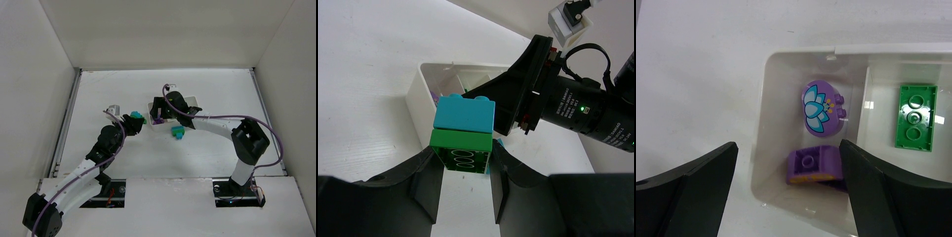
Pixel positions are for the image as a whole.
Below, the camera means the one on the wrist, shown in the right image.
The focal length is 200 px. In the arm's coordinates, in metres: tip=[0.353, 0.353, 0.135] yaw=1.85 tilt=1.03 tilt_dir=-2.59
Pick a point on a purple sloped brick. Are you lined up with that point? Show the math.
Purple sloped brick: pixel (813, 165)
Spot straight below the gripper: (826, 142)
Error right in the picture ≈ -0.002 m
Error up in the picture ≈ -0.023 m
Picture right, in the arm's axes = (cos(yaw), sin(yaw)) = (cos(1.85), sin(1.85)) = (-0.276, 0.961)
Picture up, in the arm's axes = (-sin(yaw), cos(yaw)) = (-0.961, -0.276)
Move = error right · picture right + error up · picture up = -0.002 · (-0.276, 0.961) + (-0.023) · (-0.961, -0.276) = (0.023, 0.004) m
New position = tip + move = (0.353, 0.353) + (0.023, 0.004) = (0.376, 0.357) m
Length of the move = √(0.023² + 0.004²) = 0.023 m
Lined up (within 0.02 m)? 0.023 ≥ 0.02, so no
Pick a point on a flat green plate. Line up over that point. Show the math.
Flat green plate: pixel (916, 116)
Spot straight below the gripper: (826, 142)
Error right in the picture ≈ 0.096 m
Error up in the picture ≈ 0.024 m
Picture right, in the arm's axes = (cos(yaw), sin(yaw)) = (cos(1.85), sin(1.85)) = (-0.276, 0.961)
Picture up, in the arm's axes = (-sin(yaw), cos(yaw)) = (-0.961, -0.276)
Move = error right · picture right + error up · picture up = 0.096 · (-0.276, 0.961) + 0.024 · (-0.961, -0.276) = (-0.050, 0.086) m
New position = tip + move = (0.353, 0.353) + (-0.050, 0.086) = (0.303, 0.439) m
Length of the move = √((-0.050)² + 0.086²) = 0.099 m
Lined up before moving (within 0.02 m)? 0.099 ≥ 0.02, so no
